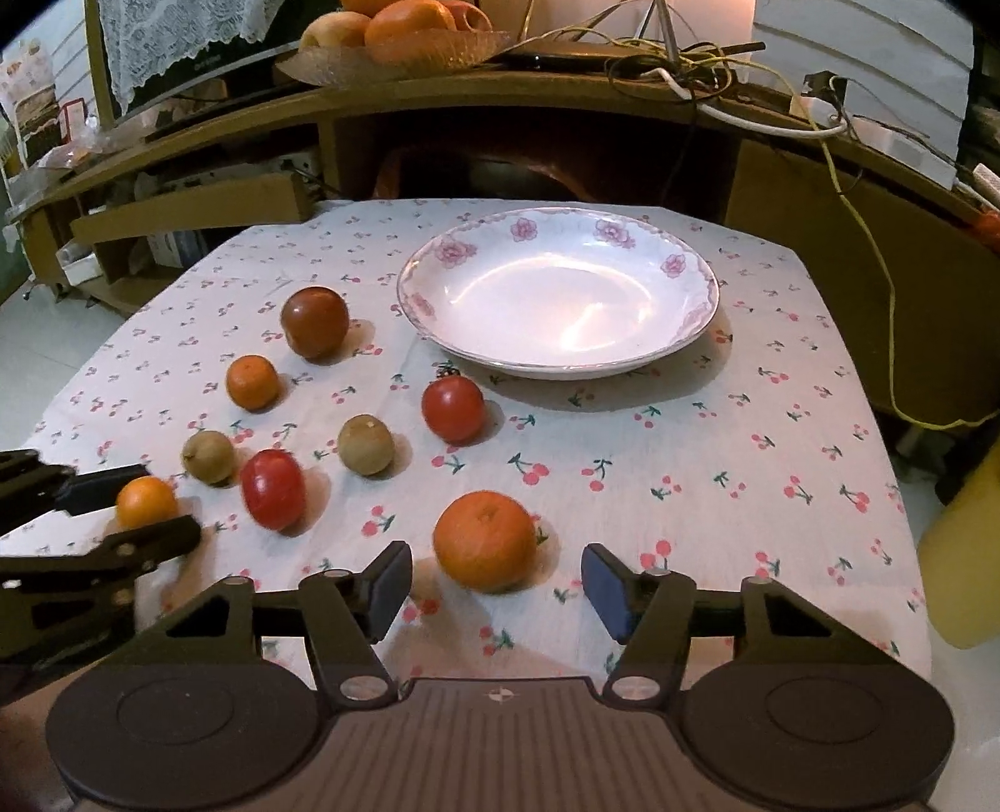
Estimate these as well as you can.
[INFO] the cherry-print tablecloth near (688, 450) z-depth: 19 cm
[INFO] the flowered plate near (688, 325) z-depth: 21 cm
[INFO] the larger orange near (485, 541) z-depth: 14 cm
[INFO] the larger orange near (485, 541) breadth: 4 cm
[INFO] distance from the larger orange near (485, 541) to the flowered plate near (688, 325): 15 cm
